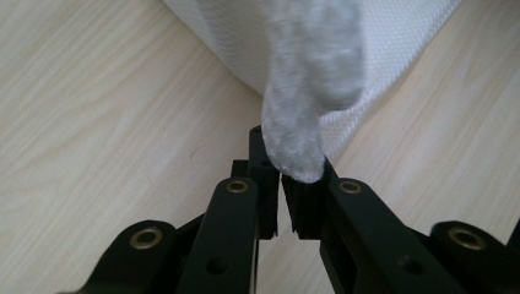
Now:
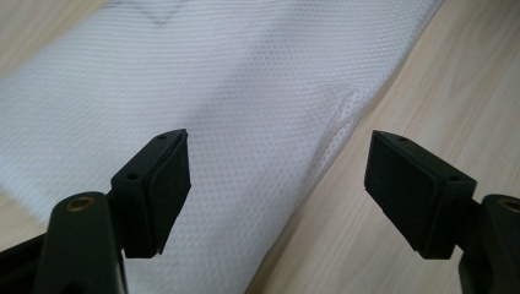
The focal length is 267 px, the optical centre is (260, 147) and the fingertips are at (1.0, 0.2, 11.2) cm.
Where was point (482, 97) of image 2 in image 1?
[497, 86]
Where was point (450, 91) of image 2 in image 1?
[465, 78]
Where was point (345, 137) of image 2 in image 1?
[353, 131]
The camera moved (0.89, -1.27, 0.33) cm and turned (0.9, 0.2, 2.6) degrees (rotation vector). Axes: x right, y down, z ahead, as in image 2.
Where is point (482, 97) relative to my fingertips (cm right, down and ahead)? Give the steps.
Same point in image 1: (497, 86)
Lens distortion: small
Without the rotation = (497, 86) rotated by (-0.9, -0.2, -2.6) degrees = (492, 80)
Parallax in y = 80 - 97 = -17 px
Pixels from centre = 80 - 147 = -67 px
Depth = (focal length * move down - pixels from centre * move ahead) / parallax = (267 * (-1.27) - (-67) * 0.33) / (-17) = (-339.09 - (-22.11)) / (-17) = -316.98 / (-17) = 18.6 cm
Right of the camera: about 15.7 cm
Down from the camera: about -3.5 cm
From the fingertips = (right, down, depth) - fingertips = (15.7, -3.5, 18.6) - (1.0, 0.2, 11.2) = (14.7, -3.7, 7.4) cm
Between the fingers? no
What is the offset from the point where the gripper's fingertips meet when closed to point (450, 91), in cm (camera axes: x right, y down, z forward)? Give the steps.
Same point in image 1: (465, 78)
Lens distortion: small
Without the rotation = (465, 78) rotated by (-0.9, -0.2, -2.6) degrees = (459, 74)
Parallax in y = 74 - 91 = -17 px
Pixels from centre = 74 - 147 = -73 px
Depth = (focal length * move down - pixels from centre * move ahead) / parallax = (267 * (-1.27) - (-73) * 0.33) / (-17) = (-339.09 - (-24.09)) / (-17) = -315 / (-17) = 18.5 cm
Right of the camera = (x - centre x) * depth / focal length = (450 - 260) * 18.5 / 267 = 13.2 cm
Down from the camera = (y - centre y) * depth / focal length = (91 - 147) * 18.5 / 267 = -3.9 cm
From the fingertips = (right, down, depth) - fingertips = (13.2, -3.9, 18.5) - (1.0, 0.2, 11.2) = (12.2, -4.1, 7.3) cm
Between the fingers? no
